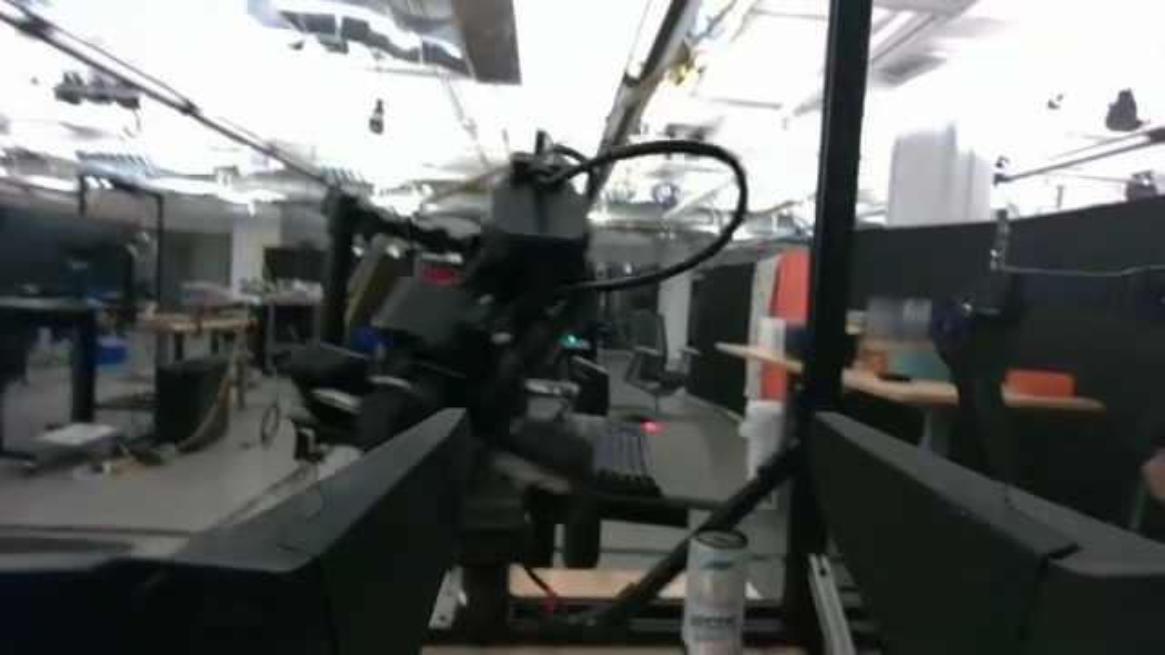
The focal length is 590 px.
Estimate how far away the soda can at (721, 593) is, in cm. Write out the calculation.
Actual size ≈ 5.5 cm
Opposite edges: (687, 591), (745, 595)
Size in the image = √((745 - 687)² + (595 - 591)²) = 58 px
Depth = focal length · actual size / size in the image = 590 · 5.5 / 58 = 55.9 cm
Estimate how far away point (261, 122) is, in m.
4.587
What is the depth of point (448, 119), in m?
4.753
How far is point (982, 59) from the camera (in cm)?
375.2
